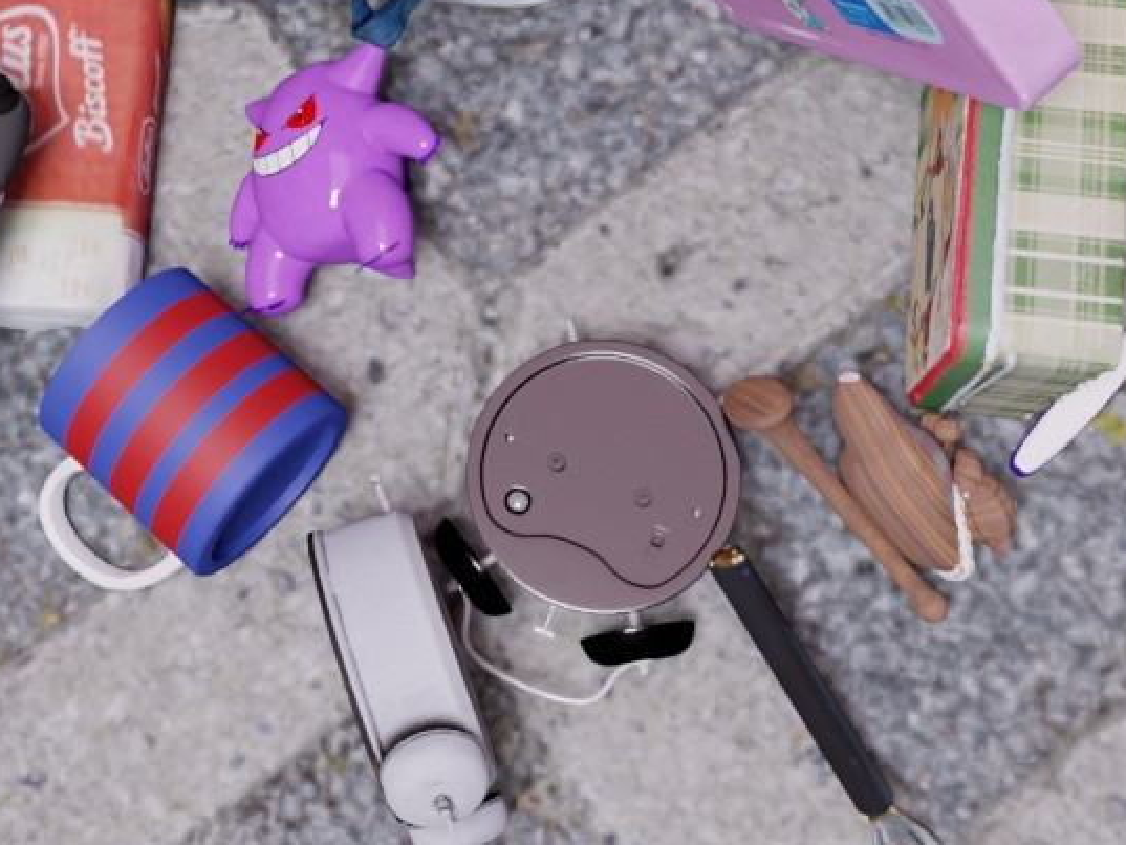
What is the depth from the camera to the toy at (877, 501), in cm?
61.7
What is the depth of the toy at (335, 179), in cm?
68.3
